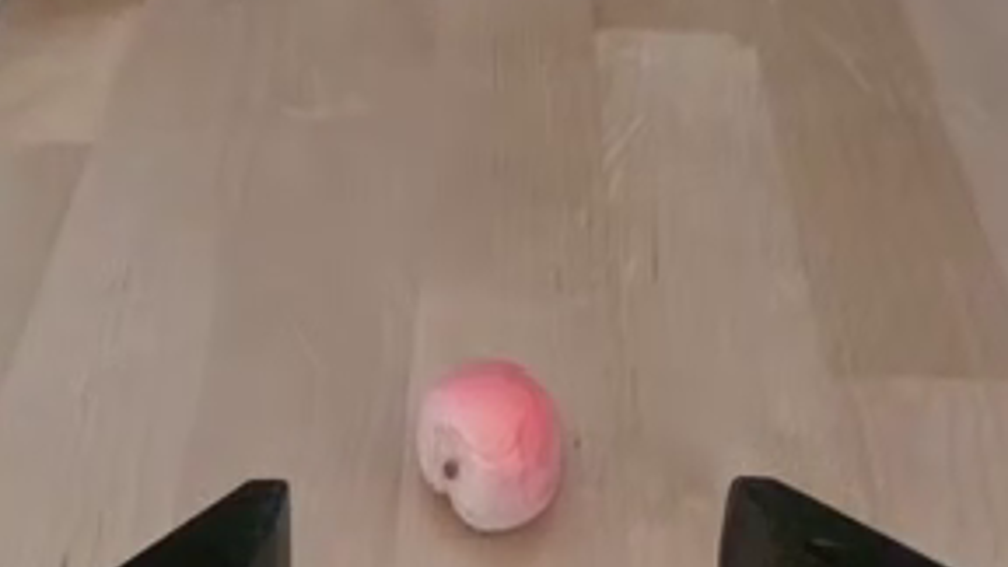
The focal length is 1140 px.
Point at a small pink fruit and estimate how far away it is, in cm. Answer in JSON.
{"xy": [491, 439], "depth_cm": 21.8}
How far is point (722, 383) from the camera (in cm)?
25.4
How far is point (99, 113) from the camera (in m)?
0.32
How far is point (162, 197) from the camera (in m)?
0.30
